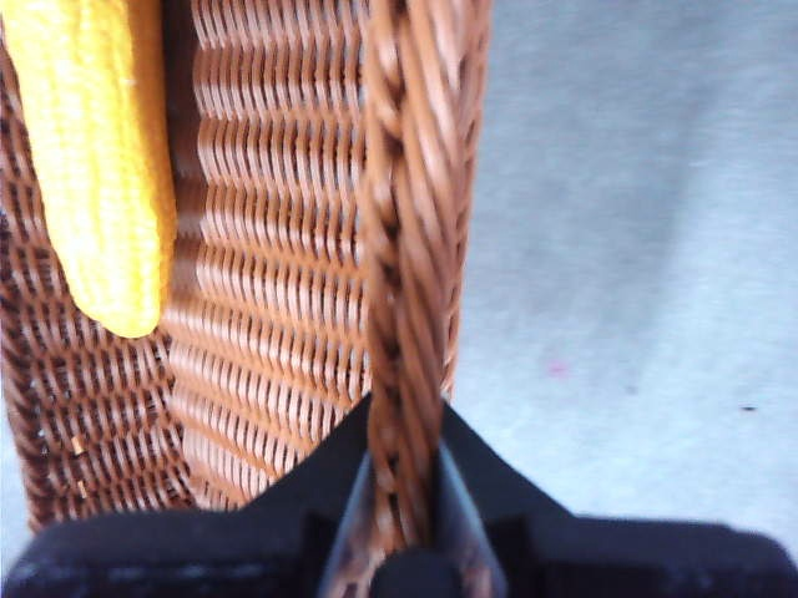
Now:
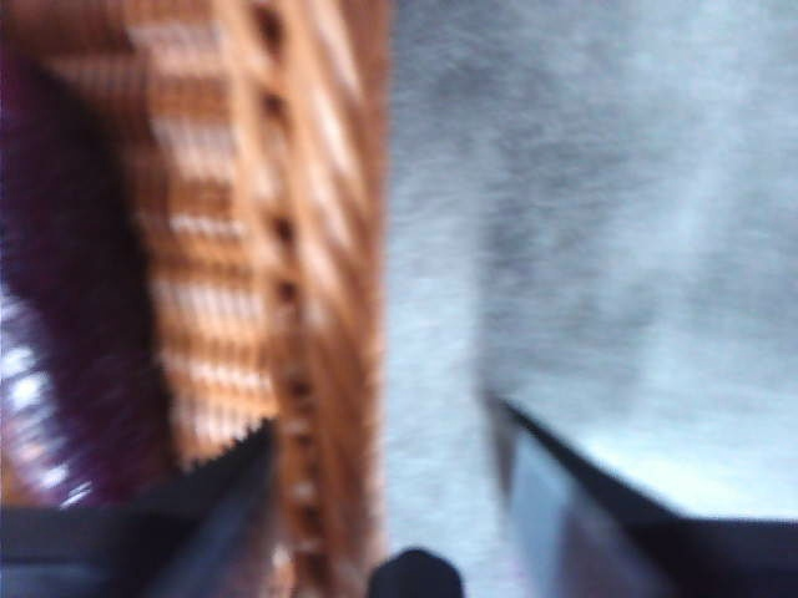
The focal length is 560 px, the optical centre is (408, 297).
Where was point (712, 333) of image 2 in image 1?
[655, 222]
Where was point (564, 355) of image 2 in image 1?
[589, 240]
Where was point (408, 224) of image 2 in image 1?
[515, 179]
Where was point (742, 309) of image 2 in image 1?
[666, 210]
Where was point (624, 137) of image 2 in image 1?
[617, 137]
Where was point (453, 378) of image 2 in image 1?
[531, 260]
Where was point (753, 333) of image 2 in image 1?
[672, 220]
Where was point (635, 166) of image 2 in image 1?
[622, 149]
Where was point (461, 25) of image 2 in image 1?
[550, 91]
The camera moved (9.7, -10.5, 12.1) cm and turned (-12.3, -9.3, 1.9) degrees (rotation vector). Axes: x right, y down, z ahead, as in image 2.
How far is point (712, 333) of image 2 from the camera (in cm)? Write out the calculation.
In image 1: (655, 222)
Lens distortion: small
Without the rotation = (655, 222) rotated by (12.3, 9.3, -1.9) degrees = (787, 69)
Disparity in y = 69 - 333 = -264 px
Pixels from centre = 69 - 297 = -228 px
Depth = (focal length × move down - pixels from centre × move ahead) / disparity = (560 × (-10.5) - (-228) × 12.1) / (-264) = (-5880 - (-2758.8)) / (-264) = -3121.2 / (-264) = 11.8 cm
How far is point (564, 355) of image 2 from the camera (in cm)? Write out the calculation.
In image 1: (589, 240)
Lens distortion: small
Without the rotation = (589, 240) rotated by (12.3, 9.3, -1.9) degrees = (704, 96)
Disparity in y = 96 - 355 = -259 px
Pixels from centre = 96 - 297 = -201 px
Depth = (focal length × move down - pixels from centre × move ahead) / disparity = (560 × (-10.5) - (-201) × 12.1) / (-259) = (-5880 - (-2432.1)) / (-259) = -3447.9 / (-259) = 13.3 cm
